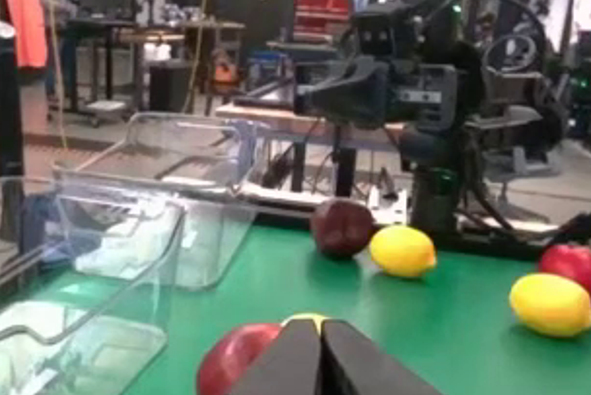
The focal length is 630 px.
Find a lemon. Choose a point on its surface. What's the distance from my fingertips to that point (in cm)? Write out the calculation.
Where the fingertips would meet: at (325, 353), depth ≈ 11.0 cm
Lemon: at (549, 302), depth ≈ 52.7 cm
Forward = object depth - fingertip depth = 52.7 - 11.0 = 41.7 cm
Right of the fingertips ≈ 22.7 cm
Down from the fingertips ≈ 3.1 cm
Straight-line distance = sqrt(forward^2 + right^2 + down^2) = sqrt(41.7^2 + 22.7^2 + 3.1^2) = 47.6 cm
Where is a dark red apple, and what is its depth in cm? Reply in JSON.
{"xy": [576, 263], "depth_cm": 56.1}
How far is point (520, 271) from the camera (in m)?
0.69
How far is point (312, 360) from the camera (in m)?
0.09
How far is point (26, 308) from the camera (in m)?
0.53
